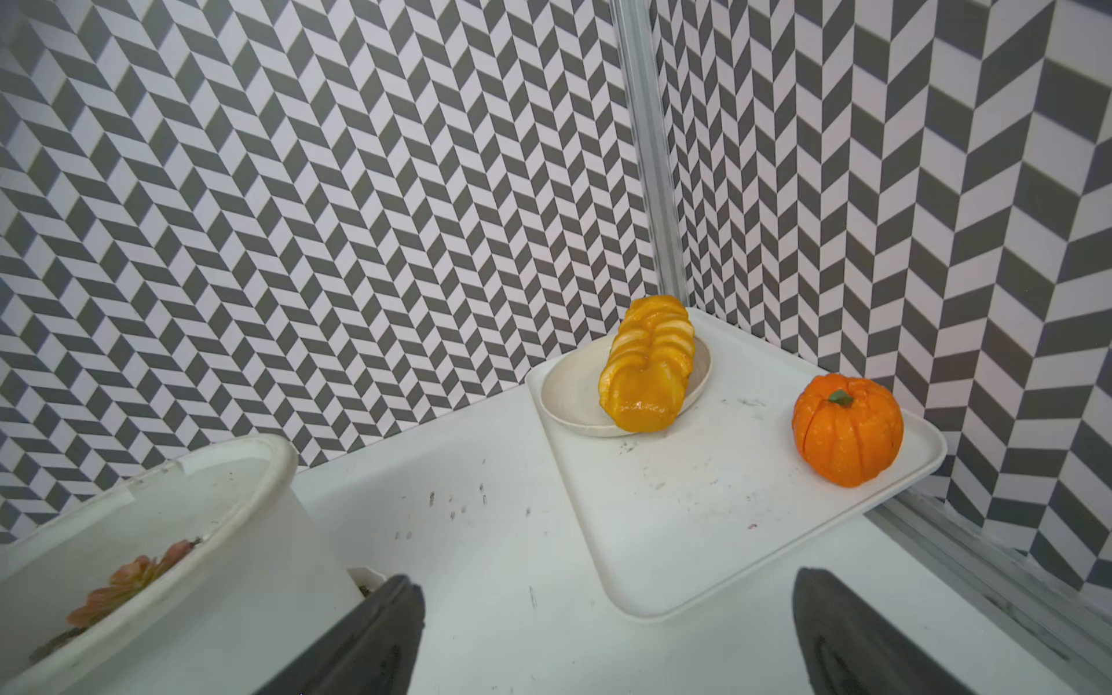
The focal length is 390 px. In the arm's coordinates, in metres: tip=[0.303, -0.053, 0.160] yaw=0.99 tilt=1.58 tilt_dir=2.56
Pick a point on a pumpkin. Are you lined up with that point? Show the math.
Pumpkin: pixel (847, 418)
Where the gripper would land if lowered vertically: below the image
Error right in the image ≈ 0.162 m
Error up in the image ≈ 0.167 m
Image right, in the arm's axes = (cos(yaw), sin(yaw)) = (cos(0.99), sin(0.99)) = (0.549, 0.836)
Image up, in the arm's axes = (-sin(yaw), cos(yaw)) = (-0.836, 0.549)
Move = error right × image right + error up × image up = 0.162 × (0.549, 0.836) + 0.167 × (-0.836, 0.549) = (-0.051, 0.227) m
Goal = tip + move = (0.303, -0.053) + (-0.051, 0.227) = (0.252, 0.174) m
Length of the move = √((-0.051)² + 0.227²) = 0.233 m
Lined up (within 0.02 m)? 0.233 ≥ 0.02, so no
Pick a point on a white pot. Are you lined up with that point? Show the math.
White pot: pixel (226, 618)
Where the gripper would land if lowered vertically: below the image
Error right in the image ≈ -0.176 m
Error up in the image ≈ 0.044 m
Image right, in the arm's axes = (cos(yaw), sin(yaw)) = (cos(0.99), sin(0.99)) = (0.549, 0.836)
Image up, in the arm's axes = (-sin(yaw), cos(yaw)) = (-0.836, 0.549)
Move = error right × image right + error up × image up = -0.176 × (0.549, 0.836) + 0.044 × (-0.836, 0.549) = (-0.133, -0.123) m
Goal = tip + move = (0.303, -0.053) + (-0.133, -0.123) = (0.170, -0.176) m
Length of the move = √((-0.133)² + (-0.123)²) = 0.181 m
Lined up (within 0.02 m)? 0.181 ≥ 0.02, so no
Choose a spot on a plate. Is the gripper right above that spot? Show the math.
Plate: pixel (569, 392)
Where the gripper would land if lowered vertically: below the image
Error right in the image ≈ -0.057 m
Error up in the image ≈ 0.364 m
Image right, in the arm's axes = (cos(yaw), sin(yaw)) = (cos(0.99), sin(0.99)) = (0.549, 0.836)
Image up, in the arm's axes = (-sin(yaw), cos(yaw)) = (-0.836, 0.549)
Move = error right × image right + error up × image up = -0.057 × (0.549, 0.836) + 0.364 × (-0.836, 0.549) = (-0.336, 0.152) m
Goal = tip + move = (0.303, -0.053) + (-0.336, 0.152) = (-0.033, 0.099) m
Length of the move = √((-0.336)² + 0.152²) = 0.369 m
Lined up (within 0.02 m)? 0.369 ≥ 0.02, so no
